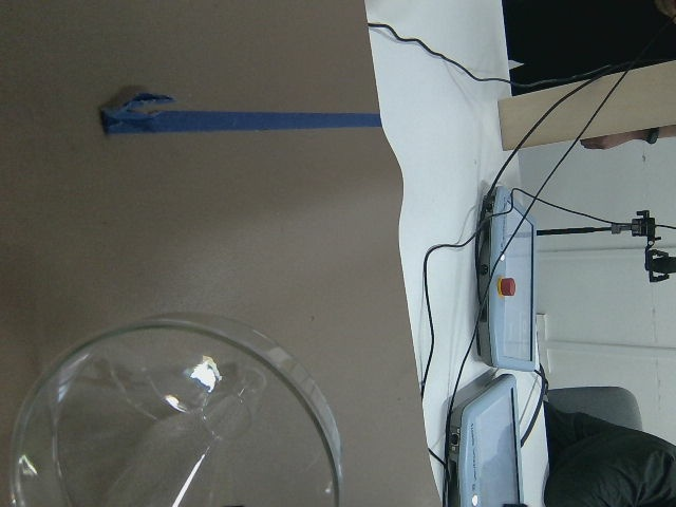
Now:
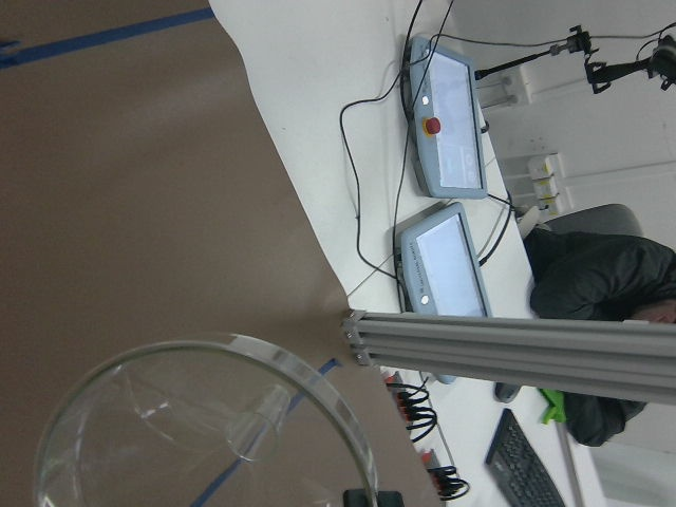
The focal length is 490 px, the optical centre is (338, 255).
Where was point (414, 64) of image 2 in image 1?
[497, 216]
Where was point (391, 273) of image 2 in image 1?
[441, 457]
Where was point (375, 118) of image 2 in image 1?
[452, 267]
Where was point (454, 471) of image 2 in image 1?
out of view
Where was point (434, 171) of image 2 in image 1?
[499, 337]
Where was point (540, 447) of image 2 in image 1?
out of view
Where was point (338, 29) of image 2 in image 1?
[438, 162]
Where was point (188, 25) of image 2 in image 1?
[355, 129]
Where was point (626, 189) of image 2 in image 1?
[608, 366]
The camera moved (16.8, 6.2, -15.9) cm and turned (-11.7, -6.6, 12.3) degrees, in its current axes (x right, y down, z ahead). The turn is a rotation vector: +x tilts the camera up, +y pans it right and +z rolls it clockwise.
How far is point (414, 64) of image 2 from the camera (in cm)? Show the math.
Match in image 1: (497, 216)
Lens distortion: small
Corrected for the turn = (497, 216) rotated by (11.7, 6.6, -12.3) degrees = (546, 65)
Disparity in x = 546 - 414 = 132 px
Pixels from centre = 546 - 338 = 208 px
Depth = (focal length · move right - pixels from centre · move ahead) / disparity = (490 · 16.8 - 208 · (-15.9)) / 132 = (8232 - (-3307.2)) / 132 = 11539.2 / 132 = 87.4 cm
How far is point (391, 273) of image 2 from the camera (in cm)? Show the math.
Match in image 1: (441, 457)
Lens distortion: small
Corrected for the turn = (441, 457) rotated by (11.7, 6.6, -12.3) degrees = (524, 322)
Disparity in x = 524 - 391 = 133 px
Pixels from centre = 524 - 338 = 186 px
Depth = (focal length · move right - pixels from centre · move ahead) / disparity = (490 · 16.8 - 186 · (-15.9)) / 133 = (8232 - (-2957.4)) / 133 = 11189.4 / 133 = 84.1 cm
